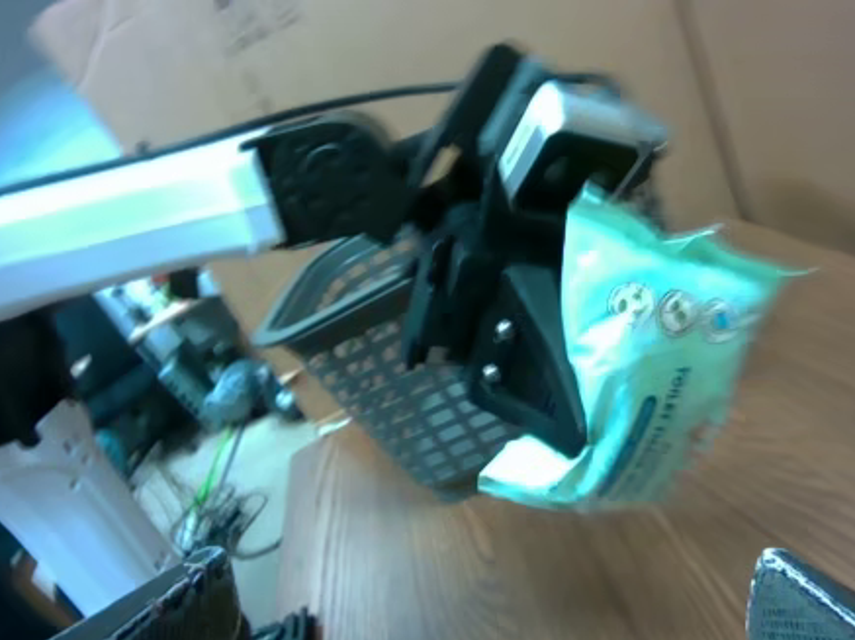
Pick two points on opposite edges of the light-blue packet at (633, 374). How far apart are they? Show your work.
Physical size: about 9.3 cm
Opposite edges: (587, 509), (681, 237)
Size in pixels = sqrt((681 - 587)^2 + (509 - 237)^2) = 288 px
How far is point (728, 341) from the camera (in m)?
0.179
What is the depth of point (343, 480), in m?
0.887
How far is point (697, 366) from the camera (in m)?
0.186
